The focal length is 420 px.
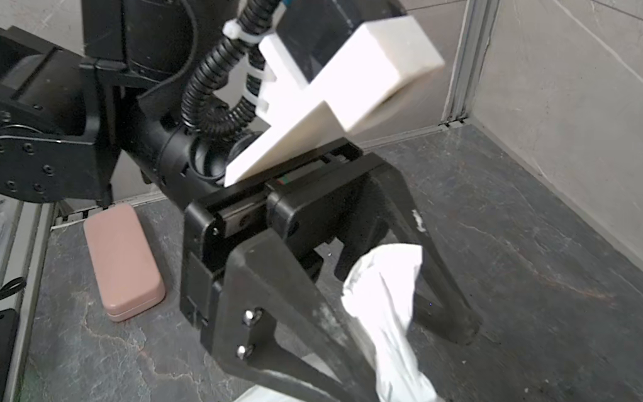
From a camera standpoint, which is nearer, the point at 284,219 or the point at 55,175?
the point at 284,219

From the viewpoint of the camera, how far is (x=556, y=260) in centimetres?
53.8

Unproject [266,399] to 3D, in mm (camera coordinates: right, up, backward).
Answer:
(-22, -72, -166)

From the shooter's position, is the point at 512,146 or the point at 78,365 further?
the point at 512,146

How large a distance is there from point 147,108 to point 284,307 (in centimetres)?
11.4

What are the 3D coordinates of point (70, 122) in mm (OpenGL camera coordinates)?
(-125, 36, -200)

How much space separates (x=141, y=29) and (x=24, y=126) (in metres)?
0.078

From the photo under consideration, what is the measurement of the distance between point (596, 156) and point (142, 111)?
1.936 feet

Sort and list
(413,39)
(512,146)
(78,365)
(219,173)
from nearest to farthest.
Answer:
1. (413,39)
2. (219,173)
3. (78,365)
4. (512,146)

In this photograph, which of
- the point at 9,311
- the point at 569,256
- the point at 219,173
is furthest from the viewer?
the point at 569,256

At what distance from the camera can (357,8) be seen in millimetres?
124

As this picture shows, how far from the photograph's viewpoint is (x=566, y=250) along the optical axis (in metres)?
0.550

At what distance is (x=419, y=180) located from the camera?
0.645 metres

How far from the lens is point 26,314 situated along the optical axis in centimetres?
47.7

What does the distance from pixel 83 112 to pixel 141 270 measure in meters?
0.327

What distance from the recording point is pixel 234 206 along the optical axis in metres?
0.168

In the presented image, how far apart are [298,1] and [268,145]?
0.049m

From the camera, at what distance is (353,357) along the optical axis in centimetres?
14.5

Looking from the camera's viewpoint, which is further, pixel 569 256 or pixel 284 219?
pixel 569 256

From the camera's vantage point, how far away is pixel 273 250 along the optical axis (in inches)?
6.10

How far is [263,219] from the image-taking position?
0.178m

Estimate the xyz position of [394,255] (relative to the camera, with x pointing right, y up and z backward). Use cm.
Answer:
(2.5, -1.8, -15.1)

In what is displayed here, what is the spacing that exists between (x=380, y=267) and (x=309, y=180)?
5.0cm
